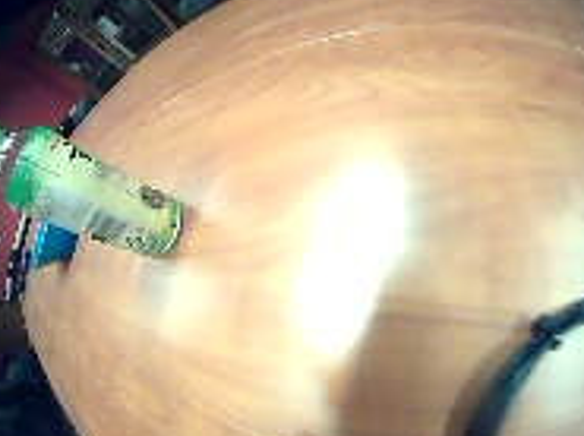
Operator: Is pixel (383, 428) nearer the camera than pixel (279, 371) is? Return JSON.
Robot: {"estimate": true}
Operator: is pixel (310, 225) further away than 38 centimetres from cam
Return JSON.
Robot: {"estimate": false}
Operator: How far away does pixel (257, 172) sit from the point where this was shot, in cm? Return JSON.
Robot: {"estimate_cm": 20.6}
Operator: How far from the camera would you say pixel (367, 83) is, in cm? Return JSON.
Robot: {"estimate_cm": 20.1}
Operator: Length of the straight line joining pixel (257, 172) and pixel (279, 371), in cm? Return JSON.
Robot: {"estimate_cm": 15.6}
